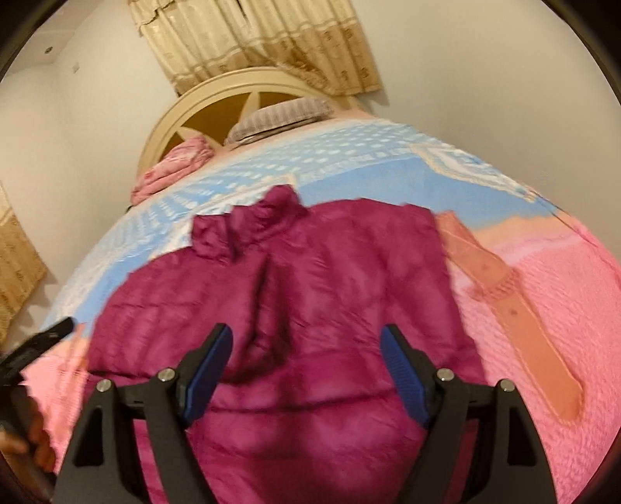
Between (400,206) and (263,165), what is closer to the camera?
(400,206)

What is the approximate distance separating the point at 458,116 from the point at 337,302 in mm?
1796

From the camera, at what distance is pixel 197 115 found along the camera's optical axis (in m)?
1.340

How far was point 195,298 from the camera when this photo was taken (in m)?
0.270

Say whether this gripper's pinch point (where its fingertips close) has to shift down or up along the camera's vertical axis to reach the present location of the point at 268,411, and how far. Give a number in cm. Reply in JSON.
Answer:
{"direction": "down", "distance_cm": 6.3}

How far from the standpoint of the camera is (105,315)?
0.915 feet

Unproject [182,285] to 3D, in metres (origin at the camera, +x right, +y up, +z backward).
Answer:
(-0.165, -0.030, -0.299)

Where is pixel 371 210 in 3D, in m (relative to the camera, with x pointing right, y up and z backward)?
(0.081, 0.063, -0.266)

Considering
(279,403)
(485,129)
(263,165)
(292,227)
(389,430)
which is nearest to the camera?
(389,430)

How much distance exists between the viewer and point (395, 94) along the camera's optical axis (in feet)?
4.382

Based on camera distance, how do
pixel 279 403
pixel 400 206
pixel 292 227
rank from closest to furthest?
1. pixel 279 403
2. pixel 400 206
3. pixel 292 227

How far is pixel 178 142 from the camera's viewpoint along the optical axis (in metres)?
1.450

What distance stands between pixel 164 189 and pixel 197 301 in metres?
1.190

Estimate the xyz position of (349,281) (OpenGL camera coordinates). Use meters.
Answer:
(0.042, -0.015, -0.206)

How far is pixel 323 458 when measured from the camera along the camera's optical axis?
0.104m

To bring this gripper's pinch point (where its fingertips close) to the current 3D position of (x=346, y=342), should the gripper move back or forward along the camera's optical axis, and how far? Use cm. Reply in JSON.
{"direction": "forward", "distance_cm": 3.2}

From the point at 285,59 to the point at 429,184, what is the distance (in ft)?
5.125

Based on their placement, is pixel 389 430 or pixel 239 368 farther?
pixel 239 368

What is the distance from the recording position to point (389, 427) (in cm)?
10.4

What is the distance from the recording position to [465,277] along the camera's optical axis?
18.5 centimetres

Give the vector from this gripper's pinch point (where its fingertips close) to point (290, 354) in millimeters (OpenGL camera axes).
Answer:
(-10, -32, -42)

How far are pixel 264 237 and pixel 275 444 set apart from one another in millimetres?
244

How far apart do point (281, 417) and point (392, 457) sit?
7.6 centimetres

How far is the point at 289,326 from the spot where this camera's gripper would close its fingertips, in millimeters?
66

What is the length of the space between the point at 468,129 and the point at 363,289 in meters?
1.707

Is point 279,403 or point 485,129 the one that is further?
point 485,129

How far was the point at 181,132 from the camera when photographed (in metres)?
1.402
